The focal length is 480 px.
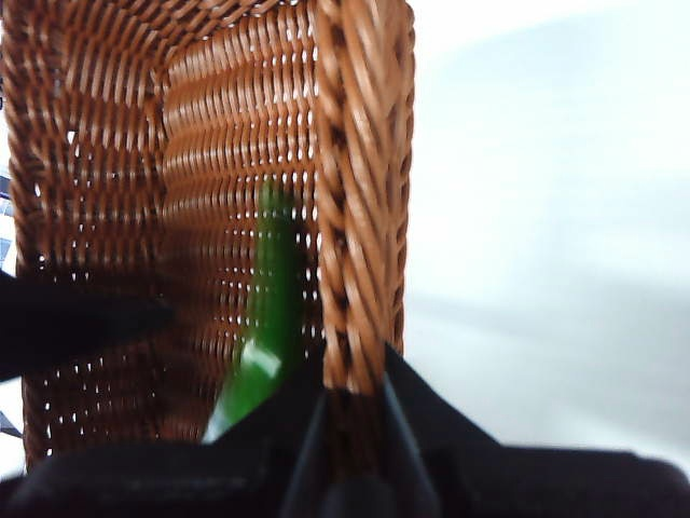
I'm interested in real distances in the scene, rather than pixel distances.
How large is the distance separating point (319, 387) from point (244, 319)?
0.333 ft

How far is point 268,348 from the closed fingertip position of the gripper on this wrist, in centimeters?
3.9

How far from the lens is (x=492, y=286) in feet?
0.938

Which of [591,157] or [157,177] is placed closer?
[157,177]

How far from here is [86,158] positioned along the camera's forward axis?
0.214 meters

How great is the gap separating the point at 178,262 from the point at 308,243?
3.29 inches

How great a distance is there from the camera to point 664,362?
0.222 metres

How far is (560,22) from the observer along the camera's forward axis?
0.307 meters

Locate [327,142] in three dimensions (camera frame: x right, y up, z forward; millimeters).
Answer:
(-6, 25, 104)

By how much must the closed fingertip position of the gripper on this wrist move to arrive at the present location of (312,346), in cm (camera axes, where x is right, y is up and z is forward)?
(-1.4, -0.4, 3.1)

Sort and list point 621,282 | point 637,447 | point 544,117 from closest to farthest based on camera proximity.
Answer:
point 637,447
point 621,282
point 544,117

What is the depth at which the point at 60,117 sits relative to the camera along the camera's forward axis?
0.673ft

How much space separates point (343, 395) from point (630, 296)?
19.3 cm

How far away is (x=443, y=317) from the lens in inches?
11.80

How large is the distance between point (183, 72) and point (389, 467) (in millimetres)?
196

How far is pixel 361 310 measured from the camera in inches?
4.06

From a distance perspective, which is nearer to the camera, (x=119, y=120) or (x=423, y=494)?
(x=423, y=494)

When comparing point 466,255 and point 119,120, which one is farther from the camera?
point 466,255

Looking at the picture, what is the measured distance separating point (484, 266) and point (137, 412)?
0.202m

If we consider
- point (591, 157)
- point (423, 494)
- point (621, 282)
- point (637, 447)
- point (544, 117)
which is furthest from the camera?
point (544, 117)

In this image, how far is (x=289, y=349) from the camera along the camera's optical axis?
0.161 m

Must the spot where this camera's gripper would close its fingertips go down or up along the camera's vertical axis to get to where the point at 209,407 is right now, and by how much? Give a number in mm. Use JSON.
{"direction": "down", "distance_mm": 38}

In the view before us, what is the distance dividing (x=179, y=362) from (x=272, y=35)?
5.73 inches

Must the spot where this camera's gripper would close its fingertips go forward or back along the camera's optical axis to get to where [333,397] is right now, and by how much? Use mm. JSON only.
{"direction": "back", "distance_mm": 30}

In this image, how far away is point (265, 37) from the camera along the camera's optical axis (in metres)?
0.188

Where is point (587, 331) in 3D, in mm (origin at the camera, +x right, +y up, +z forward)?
(118, -38, 247)

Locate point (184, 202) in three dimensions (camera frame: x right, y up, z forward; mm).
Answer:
(-76, 25, 220)
